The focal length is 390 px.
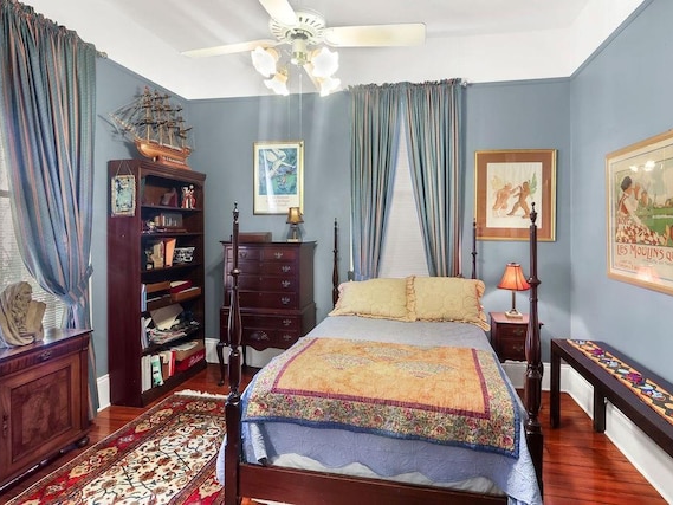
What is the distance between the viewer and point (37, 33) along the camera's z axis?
263 cm

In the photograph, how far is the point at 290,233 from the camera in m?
4.21

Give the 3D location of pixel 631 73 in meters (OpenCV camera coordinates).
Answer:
(1.94, -1.17, 2.55)

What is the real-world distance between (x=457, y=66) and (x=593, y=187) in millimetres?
1711

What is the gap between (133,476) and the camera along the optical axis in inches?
92.9

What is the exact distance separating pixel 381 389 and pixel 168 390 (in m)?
2.57

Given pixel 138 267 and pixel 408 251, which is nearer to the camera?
pixel 138 267

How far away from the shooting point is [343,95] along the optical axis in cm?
408

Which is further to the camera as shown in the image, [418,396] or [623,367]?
[623,367]

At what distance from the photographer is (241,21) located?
3.43 metres

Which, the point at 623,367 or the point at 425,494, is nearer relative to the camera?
the point at 425,494

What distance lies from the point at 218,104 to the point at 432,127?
2.36 m

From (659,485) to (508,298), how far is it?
5.99ft

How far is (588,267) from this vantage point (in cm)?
326

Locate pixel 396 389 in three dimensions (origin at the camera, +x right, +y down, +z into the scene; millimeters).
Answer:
(293, 665, 1896)

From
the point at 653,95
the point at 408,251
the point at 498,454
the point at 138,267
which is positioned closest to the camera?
the point at 498,454

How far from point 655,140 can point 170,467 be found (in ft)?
11.5

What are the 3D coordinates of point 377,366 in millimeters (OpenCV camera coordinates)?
(229, 624, 2151)

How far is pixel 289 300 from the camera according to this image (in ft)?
12.4

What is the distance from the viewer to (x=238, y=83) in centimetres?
431

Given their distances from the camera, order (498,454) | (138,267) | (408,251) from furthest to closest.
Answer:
(408,251) → (138,267) → (498,454)

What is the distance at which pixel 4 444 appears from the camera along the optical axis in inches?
86.3

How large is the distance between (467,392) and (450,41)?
3380 millimetres
